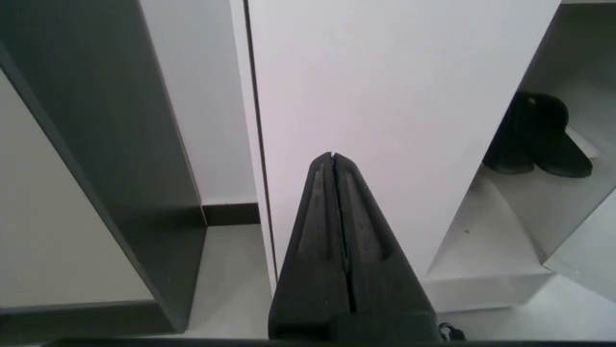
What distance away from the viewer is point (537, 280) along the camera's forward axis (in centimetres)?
48.6

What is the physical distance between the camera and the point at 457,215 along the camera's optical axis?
545mm

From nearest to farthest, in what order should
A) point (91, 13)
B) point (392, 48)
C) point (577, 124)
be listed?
point (392, 48) → point (91, 13) → point (577, 124)

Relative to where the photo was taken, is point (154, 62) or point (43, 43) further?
point (154, 62)

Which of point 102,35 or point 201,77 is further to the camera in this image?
point 201,77

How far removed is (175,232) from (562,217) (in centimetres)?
57.4

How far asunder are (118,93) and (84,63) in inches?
2.34

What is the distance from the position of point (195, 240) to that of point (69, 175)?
13.00 inches

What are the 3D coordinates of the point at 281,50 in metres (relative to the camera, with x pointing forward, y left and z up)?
(0.229, 0.019, 0.093)

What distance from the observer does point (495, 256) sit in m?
0.489

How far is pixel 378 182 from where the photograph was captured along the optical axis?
1.063 feet

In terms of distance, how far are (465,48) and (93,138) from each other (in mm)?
343

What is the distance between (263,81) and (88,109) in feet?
0.611

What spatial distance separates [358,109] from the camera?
26.5 cm

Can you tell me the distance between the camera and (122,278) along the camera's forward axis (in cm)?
39.7

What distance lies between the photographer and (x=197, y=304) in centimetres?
54.9

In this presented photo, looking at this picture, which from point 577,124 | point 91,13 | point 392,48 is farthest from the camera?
point 577,124

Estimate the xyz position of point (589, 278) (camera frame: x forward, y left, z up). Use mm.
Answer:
(436, -396, -141)

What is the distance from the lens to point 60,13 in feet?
0.878

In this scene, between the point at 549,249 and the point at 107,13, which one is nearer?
the point at 107,13

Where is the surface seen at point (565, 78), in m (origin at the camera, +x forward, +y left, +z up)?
(0.432, -0.359, 0.138)

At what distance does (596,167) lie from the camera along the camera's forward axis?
1.273ft

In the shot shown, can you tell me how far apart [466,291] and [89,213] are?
1.751ft
